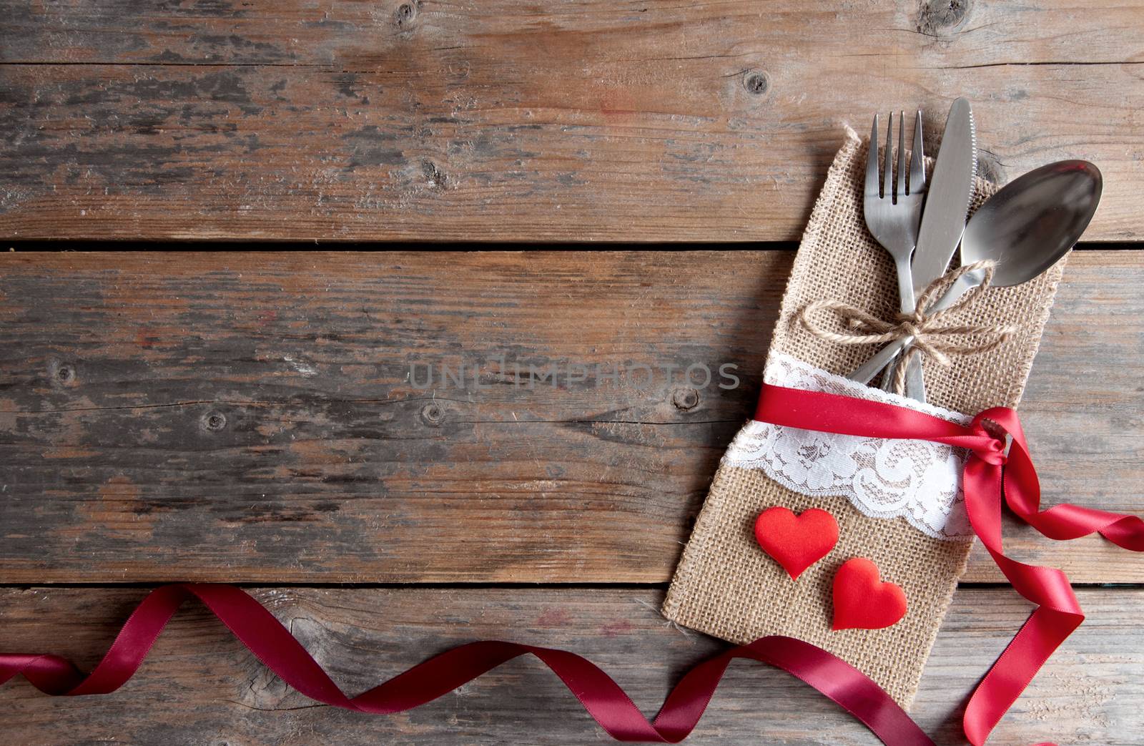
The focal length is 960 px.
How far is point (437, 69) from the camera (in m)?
0.44
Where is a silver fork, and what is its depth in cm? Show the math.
Pixel: (895, 206)
Opposite edges: (888, 389), (892, 112)
Size in pixels = √((892 - 888)² + (389 - 112)²) = 277 px
Physical size ≈ 12.1 cm
Depth = focal length × physical size / size in pixels = 960 × 12.1 / 277 = 41.9 cm
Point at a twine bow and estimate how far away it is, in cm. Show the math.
Pixel: (918, 324)
Opposite edges: (810, 331), (1014, 326)
Size in pixels = √((1014 - 810)² + (331 - 326)²) = 204 px
Physical size ≈ 8.7 cm
Depth = focal length × physical size / size in pixels = 960 × 8.7 / 204 = 40.9 cm
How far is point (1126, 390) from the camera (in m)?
0.43
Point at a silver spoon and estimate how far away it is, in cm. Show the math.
Pixel: (1017, 236)
Opposite edges: (855, 380), (1095, 167)
Size in pixels = √((1095 - 855)² + (380 - 167)²) = 321 px
Physical size ≈ 13.4 cm
Depth = focal length × physical size / size in pixels = 960 × 13.4 / 321 = 40.1 cm
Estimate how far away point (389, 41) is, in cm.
44.3
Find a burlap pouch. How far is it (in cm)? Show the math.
Pixel: (896, 545)
Opposite edges: (795, 636), (978, 183)
Size in pixels = √((978 - 795)² + (636 - 183)²) = 489 px
Physical size ≈ 21.5 cm
Depth = focal length × physical size / size in pixels = 960 × 21.5 / 489 = 42.2 cm
